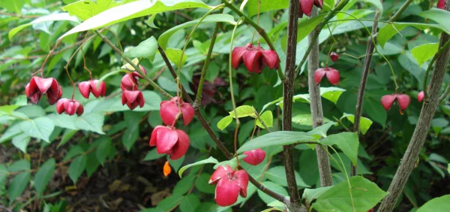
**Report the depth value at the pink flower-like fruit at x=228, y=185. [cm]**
Approximately 19.3 cm.

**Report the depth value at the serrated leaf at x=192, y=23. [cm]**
Approximately 18.9 cm.

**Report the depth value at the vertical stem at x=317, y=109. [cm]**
Approximately 25.7 cm.

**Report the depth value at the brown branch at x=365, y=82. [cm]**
Approximately 24.9 cm.

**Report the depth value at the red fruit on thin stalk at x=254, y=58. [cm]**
Approximately 20.5 cm.

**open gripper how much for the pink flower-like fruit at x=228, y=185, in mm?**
Approximately 14 mm.

